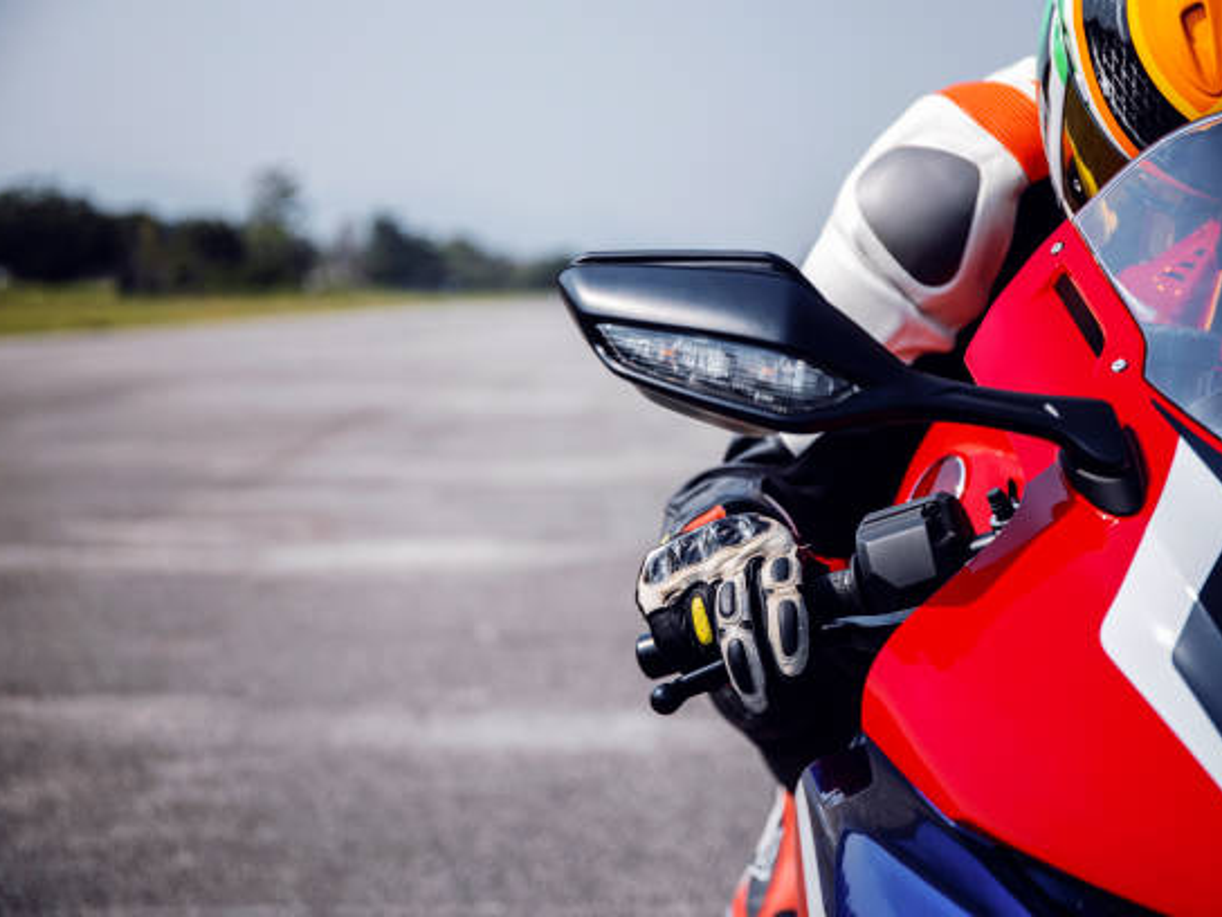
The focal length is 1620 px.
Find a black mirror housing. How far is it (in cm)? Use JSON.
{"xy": [805, 360], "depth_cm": 69.7}
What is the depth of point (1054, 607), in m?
0.715
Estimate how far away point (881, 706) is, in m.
0.762
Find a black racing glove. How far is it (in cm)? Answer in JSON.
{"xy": [731, 603], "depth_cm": 84.4}
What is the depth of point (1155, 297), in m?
0.755
